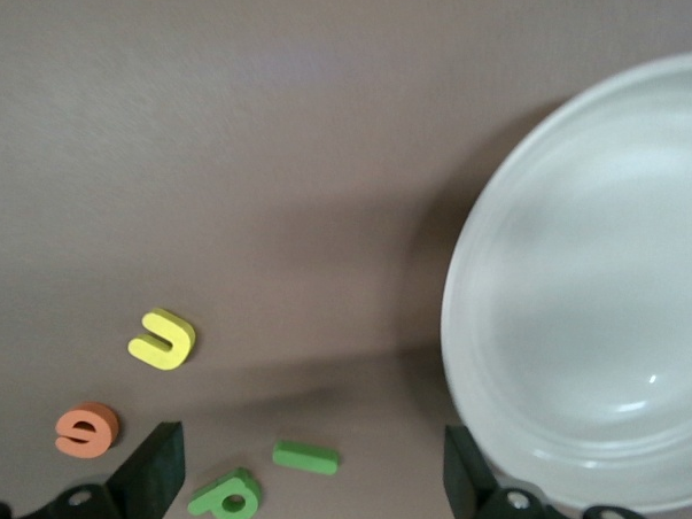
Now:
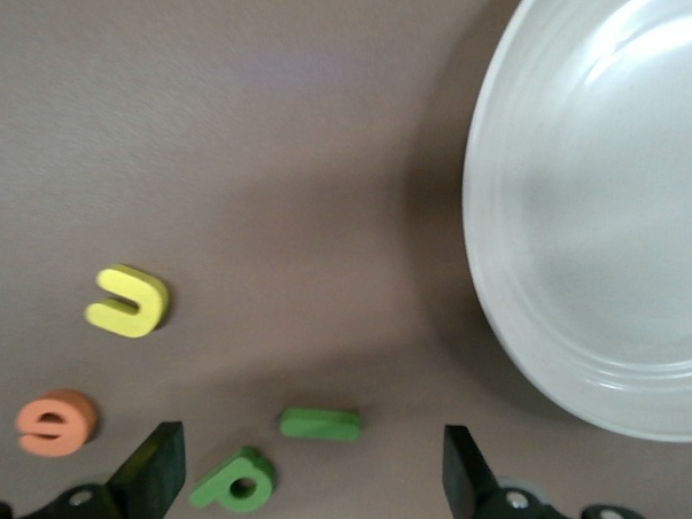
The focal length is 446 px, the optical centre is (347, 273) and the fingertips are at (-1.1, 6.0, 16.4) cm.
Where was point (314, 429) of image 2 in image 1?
[299, 460]
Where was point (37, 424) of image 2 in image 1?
[72, 429]
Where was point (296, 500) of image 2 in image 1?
out of view
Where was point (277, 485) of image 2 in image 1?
[262, 503]
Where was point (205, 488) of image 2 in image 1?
[202, 499]
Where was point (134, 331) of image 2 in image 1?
[165, 364]
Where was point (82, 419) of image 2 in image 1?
[108, 429]
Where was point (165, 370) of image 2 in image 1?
[183, 397]
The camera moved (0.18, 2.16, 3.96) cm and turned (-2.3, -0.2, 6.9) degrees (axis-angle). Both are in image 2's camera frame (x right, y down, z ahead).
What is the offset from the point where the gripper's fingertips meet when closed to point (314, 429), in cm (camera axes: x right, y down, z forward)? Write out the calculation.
Match in image 1: (299, 460)
Lens distortion: small, but the point shifts too little to triangulate reliably
Depth ≈ 18.2 cm
Right of the camera = (x - centre x) · depth / focal length = (314 - 347) · 18.2 / 446 = -1.3 cm
Down from the camera = (y - centre y) · depth / focal length = (429 - 273) · 18.2 / 446 = 6.4 cm
From the fingertips = (right, down, depth) - fingertips = (-1.3, 6.4, 18.2) - (-1.1, 6.0, 16.4) = (-0.2, 0.4, 1.8) cm
Would closing now pinch that exact spot? no
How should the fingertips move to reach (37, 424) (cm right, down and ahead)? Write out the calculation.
Match in image 1: (72, 429)
Lens distortion: small
Corrected for the turn = (72, 429) rotated by (2.3, 0.2, -6.9) degrees = (97, 440)
Disparity in x = 97 - 37 = 60 px
Pixels from centre = 97 - 347 = -250 px
Depth = (focal length · move right - pixels from centre · move ahead) / disparity = (446 · 0.18 - (-250) · 3.96) / 60 = (80.28 - (-990)) / 60 = 1070.28 / 60 = 17.8 cm
Right of the camera = (x - centre x) · depth / focal length = (37 - 347) · 17.8 / 446 = -12.4 cm
Down from the camera = (y - centre y) · depth / focal length = (424 - 273) · 17.8 / 446 = 6.0 cm
From the fingertips = (right, down, depth) - fingertips = (-12.4, 6.0, 17.8) - (-1.1, 6.0, 16.4) = (-11.3, 0.0, 1.4) cm
Would closing now pinch that exact spot? no
